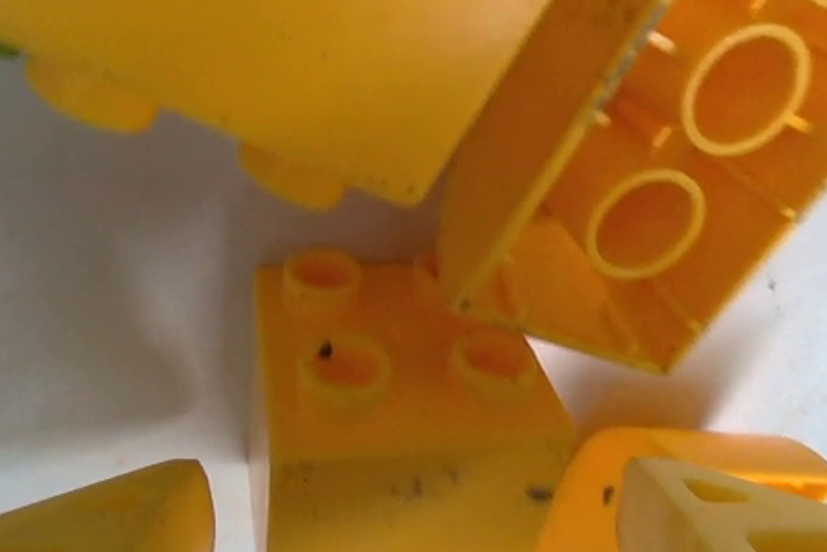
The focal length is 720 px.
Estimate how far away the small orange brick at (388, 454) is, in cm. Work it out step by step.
True size ≈ 3.2 cm
Endpoints: (264, 458), (570, 450)
Apparent size = √((570 − 264)² + (458 − 450)²) = 306 px
Depth = focal length × true size ÷ apparent size = 720 × 3.2 ÷ 306 = 7.5 cm
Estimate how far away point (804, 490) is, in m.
0.11
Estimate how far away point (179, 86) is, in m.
0.05
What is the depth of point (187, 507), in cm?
8.5
